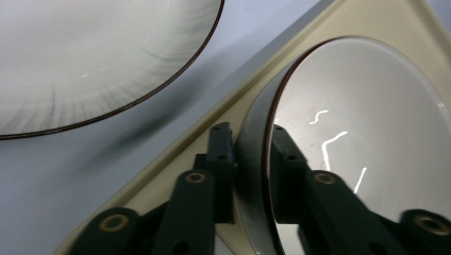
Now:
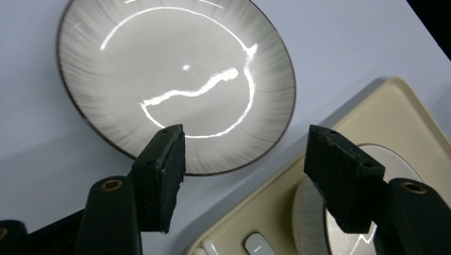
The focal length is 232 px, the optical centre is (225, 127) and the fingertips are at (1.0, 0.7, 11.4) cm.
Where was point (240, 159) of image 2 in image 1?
[131, 97]
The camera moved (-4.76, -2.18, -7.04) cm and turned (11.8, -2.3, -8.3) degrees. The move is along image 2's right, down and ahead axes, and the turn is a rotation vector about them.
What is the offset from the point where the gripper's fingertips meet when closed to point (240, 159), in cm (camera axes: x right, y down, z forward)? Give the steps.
In image 1: (131, 97)
Lens distortion: small
Without the rotation = (131, 97) rotated by (-11.8, 2.3, 8.3) degrees = (144, 133)
Shift in x = 144 - 240 = -96 px
Pixels from centre = 144 - 225 = -81 px
Depth = (focal length * move right - pixels from centre * move ahead) / shift = (232 * (-4.76) - (-81) * (-7.04)) / (-96) = (-1104.32 - 570.24) / (-96) = -1674.56 / (-96) = 17.4 cm
Right of the camera = (x - centre x) * depth / focal length = (240 - 225) * 17.4 / 232 = 1.1 cm
Down from the camera = (y - centre y) * depth / focal length = (159 - 127) * 17.4 / 232 = 2.4 cm
Offset = (right, down, depth) - fingertips = (1.1, 2.4, 17.4) - (1.0, 0.7, 11.4) = (0.1, 1.7, 6.0) cm
Would the fingertips close on that exact spot? no
